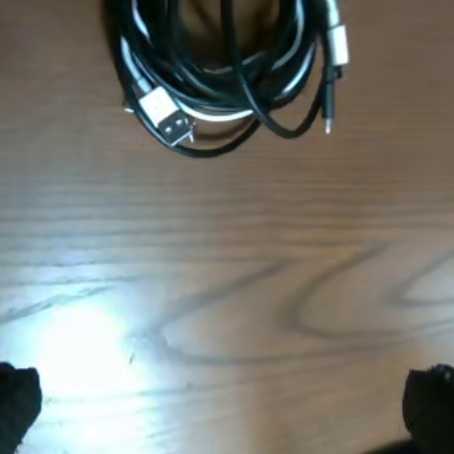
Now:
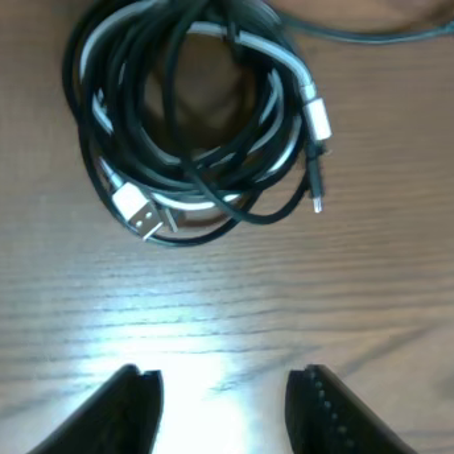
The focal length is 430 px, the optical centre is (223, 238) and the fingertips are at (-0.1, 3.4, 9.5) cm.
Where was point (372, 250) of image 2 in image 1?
[349, 176]
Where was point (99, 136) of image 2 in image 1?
[141, 37]
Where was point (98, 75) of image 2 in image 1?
out of view
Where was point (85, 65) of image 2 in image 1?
out of view
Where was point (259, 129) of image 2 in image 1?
[280, 50]
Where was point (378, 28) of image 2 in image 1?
out of view
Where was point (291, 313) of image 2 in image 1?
[278, 228]
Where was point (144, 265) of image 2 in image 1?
[154, 174]
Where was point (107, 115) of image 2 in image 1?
[142, 17]
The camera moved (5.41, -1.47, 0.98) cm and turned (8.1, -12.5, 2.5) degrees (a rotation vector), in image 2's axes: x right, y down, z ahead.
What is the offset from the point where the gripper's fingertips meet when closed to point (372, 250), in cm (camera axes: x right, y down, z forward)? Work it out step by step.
In image 1: (349, 176)
Lens distortion: small
Without the rotation = (349, 176) rotated by (-8.1, 12.5, -2.5) degrees = (456, 226)
Shift in x = 456 − 372 = 84 px
Pixels from centre = 456 − 223 = 233 px
Depth = (focal length × move right − pixels from centre × move ahead) ÷ shift = (430 × 5.41 − 233 × 0.98) ÷ 84 = (2326.3 − 228.34) ÷ 84 = 2097.96 ÷ 84 = 25.0 cm
Right of the camera = (x − centre x) × depth ÷ focal length = (372 − 223) × 25.0 ÷ 430 = 8.7 cm
Down from the camera = (y − centre y) × depth ÷ focal length = (250 − 238) × 25.0 ÷ 430 = 0.7 cm
From the fingertips = (right, down, depth) − fingertips = (8.7, 0.7, 25.0) − (-0.1, 3.4, 9.5) = (8.8, -2.7, 15.5) cm
Between the fingers? no
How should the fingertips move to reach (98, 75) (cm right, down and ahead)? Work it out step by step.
In image 1: out of view, so can't triangulate
Estimated depth ≈ 18.6 cm
Right of the camera = (x − centre x) × depth ÷ focal length = (98 − 223) × 18.6 ÷ 430 = -5.4 cm
Down from the camera = (y − centre y) × depth ÷ focal length = (75 − 238) × 18.6 ÷ 430 = -7.1 cm
From the fingertips = (right, down, depth) − fingertips = (-5.4, -7.1, 18.6) − (-0.1, 3.4, 9.5) = (-5.3, -10.5, 9.1) cm
Between the fingers? no
